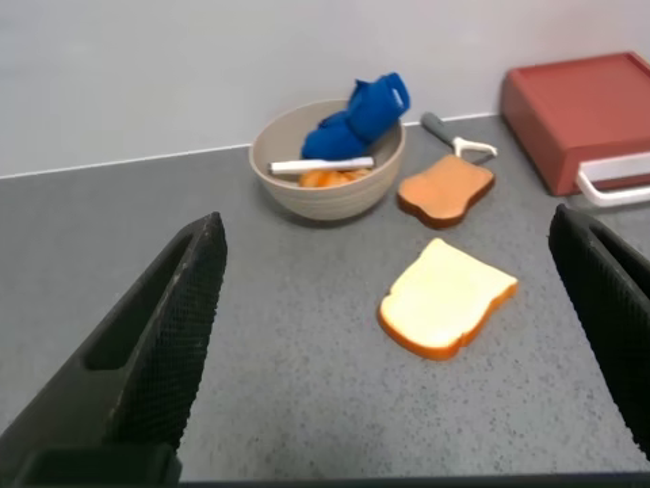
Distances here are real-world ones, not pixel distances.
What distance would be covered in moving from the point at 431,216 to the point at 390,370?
0.20 meters

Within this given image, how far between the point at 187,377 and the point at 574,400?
0.41 meters

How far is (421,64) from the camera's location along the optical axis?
0.66 metres

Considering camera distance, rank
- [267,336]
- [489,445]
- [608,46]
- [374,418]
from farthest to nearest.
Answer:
1. [608,46]
2. [267,336]
3. [374,418]
4. [489,445]

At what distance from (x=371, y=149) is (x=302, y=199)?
6.36 inches

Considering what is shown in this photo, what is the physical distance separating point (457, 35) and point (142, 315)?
666 mm

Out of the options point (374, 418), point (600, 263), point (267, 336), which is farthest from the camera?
point (267, 336)

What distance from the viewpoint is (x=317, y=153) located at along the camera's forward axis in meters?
0.60

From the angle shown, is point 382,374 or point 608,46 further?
point 608,46

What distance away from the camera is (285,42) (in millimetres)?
640

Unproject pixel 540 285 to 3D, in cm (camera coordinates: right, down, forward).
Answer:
(24.1, 4.6, 47.1)

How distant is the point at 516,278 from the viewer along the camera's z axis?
484 mm

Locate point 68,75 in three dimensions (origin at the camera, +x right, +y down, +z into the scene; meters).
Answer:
(-0.387, -0.255, 0.682)

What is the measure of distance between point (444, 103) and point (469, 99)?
0.04 metres

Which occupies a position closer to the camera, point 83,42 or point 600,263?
point 600,263

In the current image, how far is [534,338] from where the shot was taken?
1.416 feet

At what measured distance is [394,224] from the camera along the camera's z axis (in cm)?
57.3

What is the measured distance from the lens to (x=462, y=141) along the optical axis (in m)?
0.65

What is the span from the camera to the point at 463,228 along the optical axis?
21.55 inches

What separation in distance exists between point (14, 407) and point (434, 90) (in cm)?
68.4

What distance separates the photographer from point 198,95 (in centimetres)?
70.1

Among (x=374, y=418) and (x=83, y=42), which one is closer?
(x=374, y=418)

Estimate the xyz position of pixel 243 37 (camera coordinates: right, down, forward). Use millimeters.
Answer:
(-117, -298, 637)
